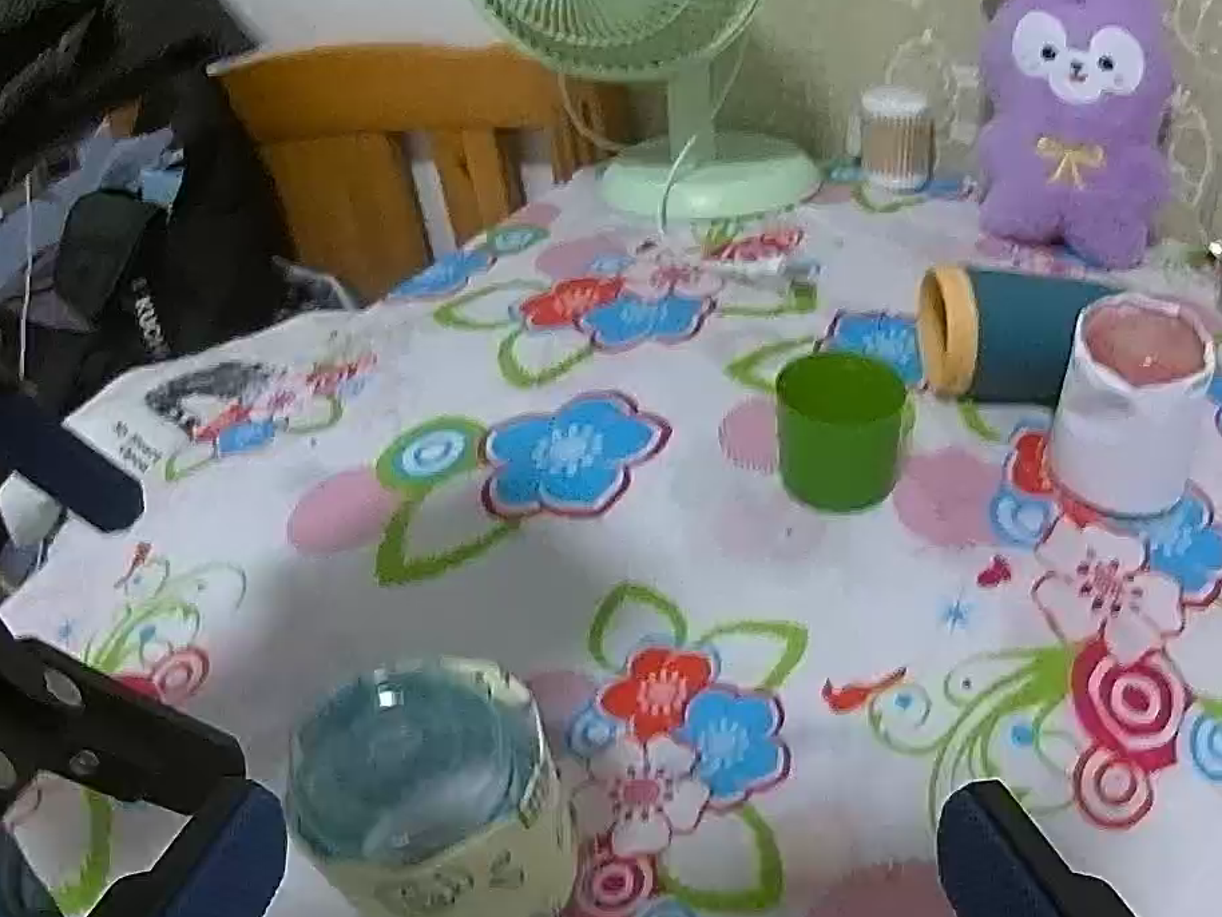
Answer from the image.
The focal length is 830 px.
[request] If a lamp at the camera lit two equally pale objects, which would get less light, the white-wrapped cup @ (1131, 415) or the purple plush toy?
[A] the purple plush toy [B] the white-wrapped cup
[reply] A
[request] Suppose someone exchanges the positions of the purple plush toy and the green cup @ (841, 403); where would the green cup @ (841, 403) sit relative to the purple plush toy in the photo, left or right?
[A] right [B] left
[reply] A
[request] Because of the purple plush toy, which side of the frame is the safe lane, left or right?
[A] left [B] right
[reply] A
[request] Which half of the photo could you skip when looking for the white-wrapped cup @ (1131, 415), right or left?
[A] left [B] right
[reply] A
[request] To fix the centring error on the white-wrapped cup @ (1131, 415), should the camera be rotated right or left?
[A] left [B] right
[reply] B
